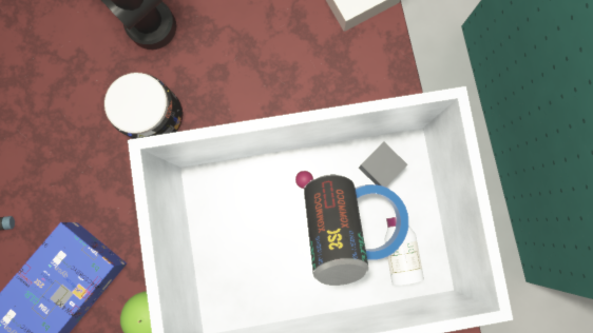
Along the optical axis, the spot at (465, 25) is offset behind the spot at (116, 158) by 73.8 cm.
In this photo, of the can at pixel (335, 231) and the bottle at pixel (404, 257), the one closer to the camera is the can.
The image puts the spot at (136, 286) at a depth of 88.8 cm.
The depth of the spot at (230, 172) is 89.7 cm.
Of the spot at (281, 210) and the spot at (428, 73), the lower depth value goes to the spot at (281, 210).
The estimated depth of the spot at (222, 245) from the camera is 88.8 cm.
